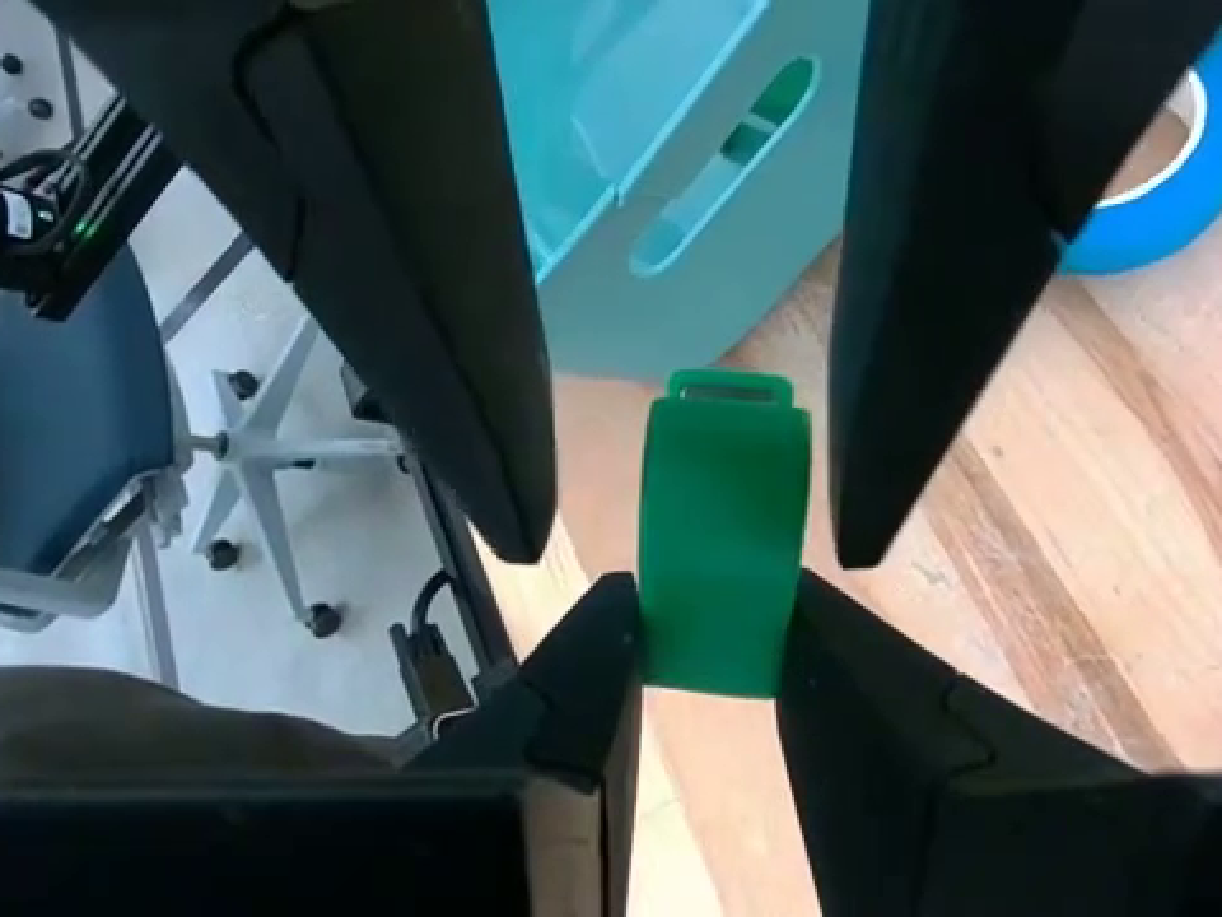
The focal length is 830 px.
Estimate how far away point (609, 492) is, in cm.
30.7
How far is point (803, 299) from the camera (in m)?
0.274
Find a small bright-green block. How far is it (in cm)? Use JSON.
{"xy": [716, 548], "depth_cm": 9.2}
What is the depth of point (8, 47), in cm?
274.5
